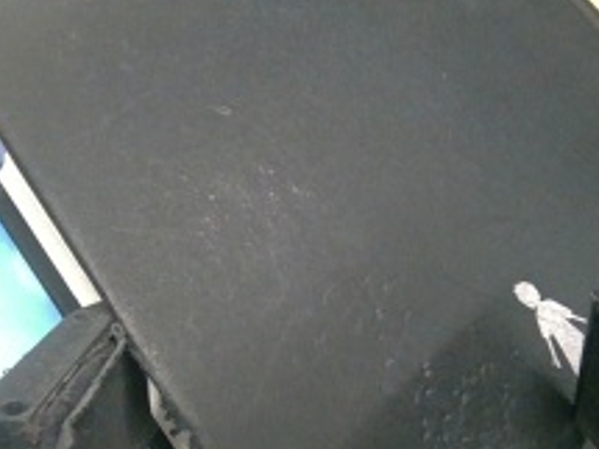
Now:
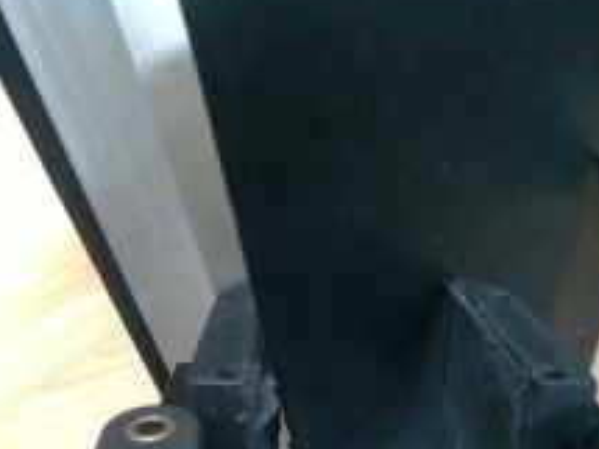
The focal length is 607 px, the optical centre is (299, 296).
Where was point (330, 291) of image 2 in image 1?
moved
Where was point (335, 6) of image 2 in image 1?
moved
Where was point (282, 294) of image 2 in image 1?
moved
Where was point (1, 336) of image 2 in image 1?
out of view
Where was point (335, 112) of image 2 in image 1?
moved
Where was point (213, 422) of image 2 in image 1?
on the gripper
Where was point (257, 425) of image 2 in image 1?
on the gripper
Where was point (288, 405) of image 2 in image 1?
on the gripper
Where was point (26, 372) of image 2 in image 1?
out of view
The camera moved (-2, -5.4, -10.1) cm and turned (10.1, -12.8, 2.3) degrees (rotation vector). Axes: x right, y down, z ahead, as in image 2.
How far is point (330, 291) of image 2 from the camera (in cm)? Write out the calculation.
Match in image 1: it moved, so can't triangulate
Depth by eye ≈ 8.7 cm
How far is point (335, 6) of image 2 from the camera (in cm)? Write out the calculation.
Match in image 1: it moved, so can't triangulate
Depth by eye ≈ 6.7 cm
